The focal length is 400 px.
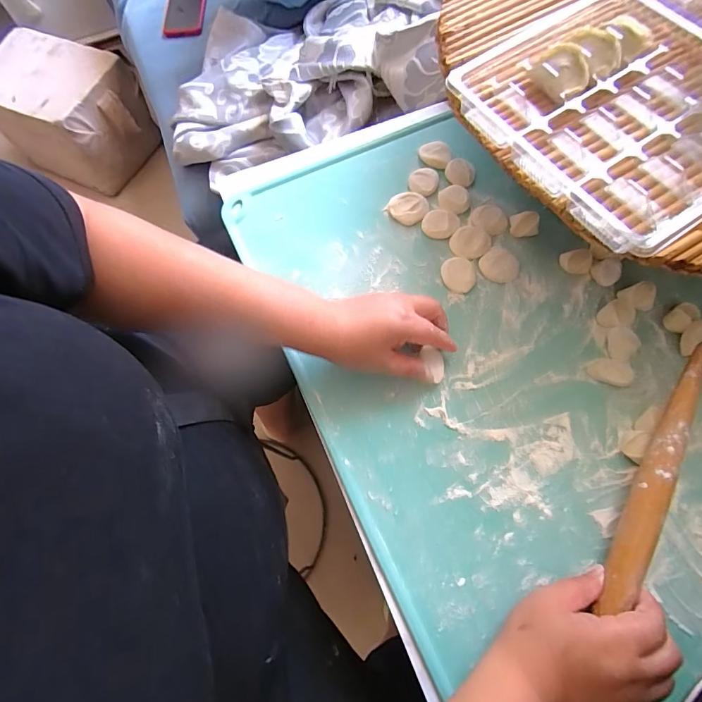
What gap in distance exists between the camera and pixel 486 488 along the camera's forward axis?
0.35m

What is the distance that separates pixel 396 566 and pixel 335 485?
57.4 centimetres

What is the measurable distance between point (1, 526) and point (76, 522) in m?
0.02

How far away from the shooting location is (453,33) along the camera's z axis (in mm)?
389

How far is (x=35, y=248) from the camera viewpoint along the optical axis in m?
0.24

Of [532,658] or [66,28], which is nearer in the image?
[532,658]

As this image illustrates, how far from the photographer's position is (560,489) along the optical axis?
0.35 meters

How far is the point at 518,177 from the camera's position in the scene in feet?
1.09

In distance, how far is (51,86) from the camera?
40.57 inches

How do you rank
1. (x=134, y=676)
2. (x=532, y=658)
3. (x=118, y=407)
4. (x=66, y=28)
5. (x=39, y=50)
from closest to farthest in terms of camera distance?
1. (x=134, y=676)
2. (x=118, y=407)
3. (x=532, y=658)
4. (x=39, y=50)
5. (x=66, y=28)

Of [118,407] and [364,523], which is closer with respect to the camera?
[118,407]

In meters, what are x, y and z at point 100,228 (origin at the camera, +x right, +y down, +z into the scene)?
(-0.180, -0.088, 0.290)

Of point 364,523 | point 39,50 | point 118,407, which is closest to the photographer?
point 118,407

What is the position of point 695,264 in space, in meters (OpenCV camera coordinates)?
(0.251, -0.063, 0.295)

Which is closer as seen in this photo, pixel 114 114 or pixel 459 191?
pixel 459 191

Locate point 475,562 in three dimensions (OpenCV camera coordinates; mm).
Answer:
(103, 175, 336)

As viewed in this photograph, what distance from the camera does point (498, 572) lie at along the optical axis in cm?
33.2

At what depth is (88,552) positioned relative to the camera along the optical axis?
0.528ft

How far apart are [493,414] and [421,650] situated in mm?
200

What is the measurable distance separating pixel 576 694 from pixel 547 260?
0.37 meters

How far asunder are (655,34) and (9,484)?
52.9 cm

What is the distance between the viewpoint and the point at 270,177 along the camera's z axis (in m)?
0.48

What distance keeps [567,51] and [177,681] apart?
19.20 inches
